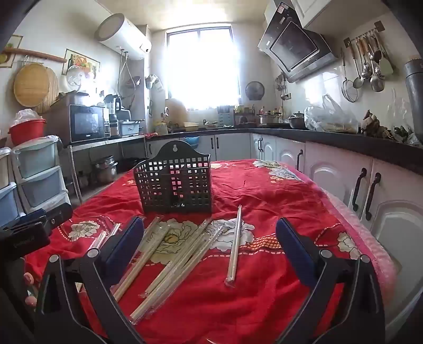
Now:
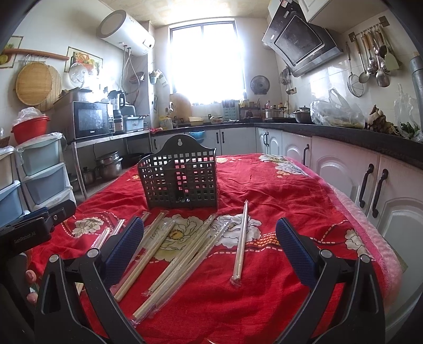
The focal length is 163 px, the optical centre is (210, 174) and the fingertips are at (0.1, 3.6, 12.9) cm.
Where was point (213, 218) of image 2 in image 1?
[208, 222]
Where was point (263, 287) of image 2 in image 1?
[257, 289]
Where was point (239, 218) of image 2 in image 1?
[233, 223]
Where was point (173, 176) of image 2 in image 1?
[168, 182]
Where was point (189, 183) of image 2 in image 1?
[184, 188]
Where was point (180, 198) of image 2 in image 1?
[175, 203]
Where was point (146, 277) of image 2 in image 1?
[142, 279]
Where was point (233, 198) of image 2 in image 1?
[227, 202]
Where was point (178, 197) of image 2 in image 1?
[173, 202]
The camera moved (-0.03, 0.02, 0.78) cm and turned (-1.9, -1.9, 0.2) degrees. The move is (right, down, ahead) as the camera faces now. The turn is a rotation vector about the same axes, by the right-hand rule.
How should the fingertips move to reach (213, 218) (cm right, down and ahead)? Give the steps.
Same point in image 1: (208, 222)
Lens distortion: small
Without the rotation = (208, 222) rotated by (1.9, 1.9, -0.2) degrees = (214, 216)
Parallax in y = 216 − 218 = -2 px, too small to triangulate
Depth ≈ 31.7 cm
Right of the camera ≈ 0.7 cm
Down from the camera ≈ 8.9 cm
Offset = (right, down, depth) − fingertips = (0.7, 8.9, 31.7) − (0.1, 3.6, 12.9) = (0.6, 5.3, 18.8) cm
Between the fingers? no
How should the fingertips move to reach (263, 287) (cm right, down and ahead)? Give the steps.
Same point in image 1: (257, 289)
Lens distortion: too large to triangulate
Depth ≈ 14.8 cm
Right of the camera ≈ 6.2 cm
Down from the camera ≈ 13.3 cm
Offset = (right, down, depth) − fingertips = (6.2, 13.3, 14.8) − (0.1, 3.6, 12.9) = (6.1, 9.7, 1.9) cm
Between the fingers? no
